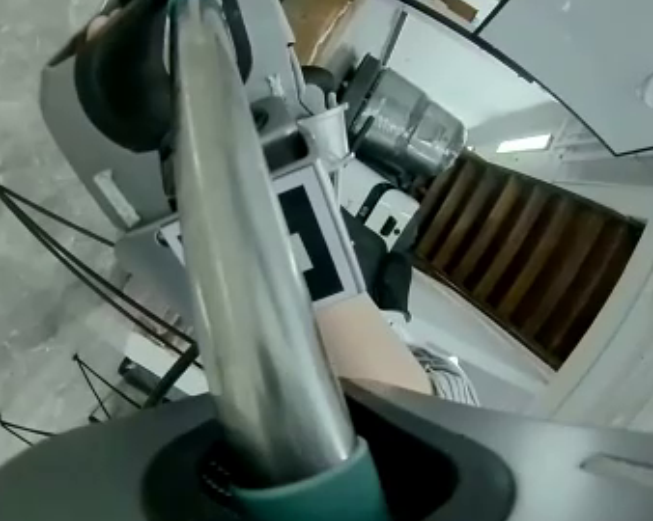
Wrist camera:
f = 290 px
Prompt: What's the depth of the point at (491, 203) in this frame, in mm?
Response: 2718 mm

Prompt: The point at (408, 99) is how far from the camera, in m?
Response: 2.020 m

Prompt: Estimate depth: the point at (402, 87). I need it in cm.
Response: 200.0 cm

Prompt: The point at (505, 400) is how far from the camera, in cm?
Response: 186.7 cm

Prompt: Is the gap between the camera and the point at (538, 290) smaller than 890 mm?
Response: no

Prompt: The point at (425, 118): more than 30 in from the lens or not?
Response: yes

